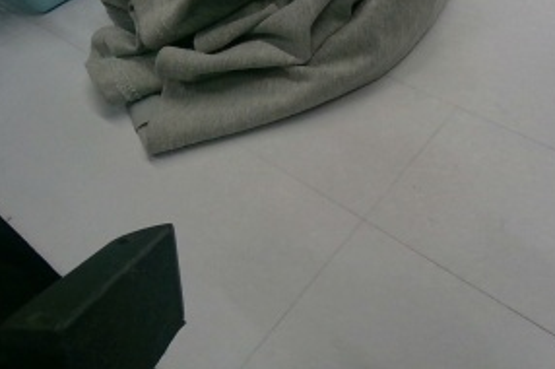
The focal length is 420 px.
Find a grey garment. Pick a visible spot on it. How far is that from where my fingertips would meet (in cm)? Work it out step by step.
Where the fingertips would meet: at (374, 237), depth ≈ 11.2 cm
Grey garment: at (222, 53), depth ≈ 23.1 cm
Forward = object depth − fingertip depth = 23.1 − 11.2 = 11.9 cm
Right of the fingertips ≈ -7.4 cm
Down from the fingertips ≈ -9.4 cm
Straight-line distance = √(forward² + right² + down²) = √(11.9² + (-7.4)² + (-9.4)²) = 16.9 cm
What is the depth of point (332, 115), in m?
0.246
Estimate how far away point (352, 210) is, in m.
0.211
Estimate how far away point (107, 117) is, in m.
0.259
